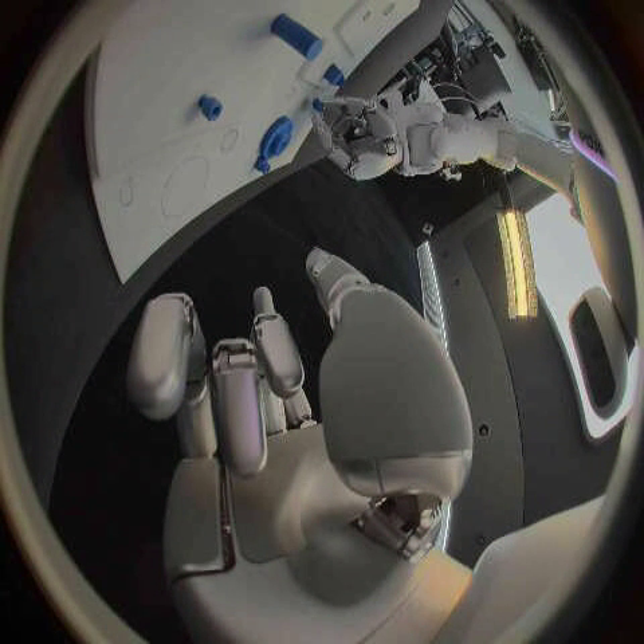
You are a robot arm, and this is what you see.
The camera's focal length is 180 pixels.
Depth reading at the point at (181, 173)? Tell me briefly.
Around 0.133 m.
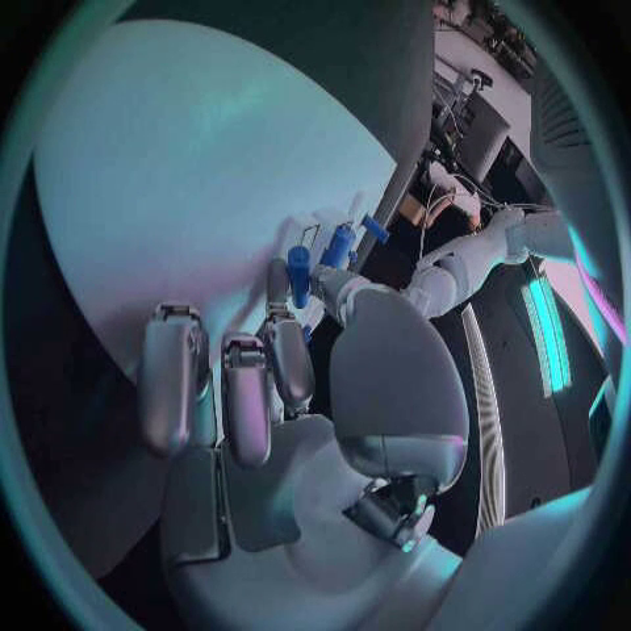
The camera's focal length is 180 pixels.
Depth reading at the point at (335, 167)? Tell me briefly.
Around 0.113 m.
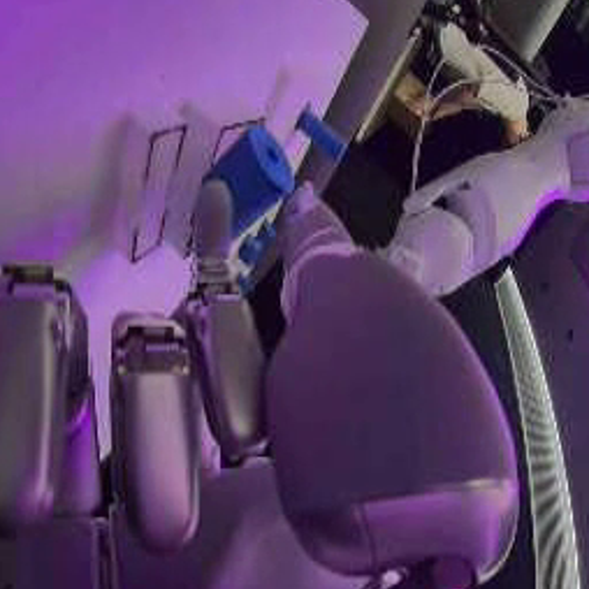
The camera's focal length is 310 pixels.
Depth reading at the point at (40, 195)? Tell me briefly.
Around 0.074 m.
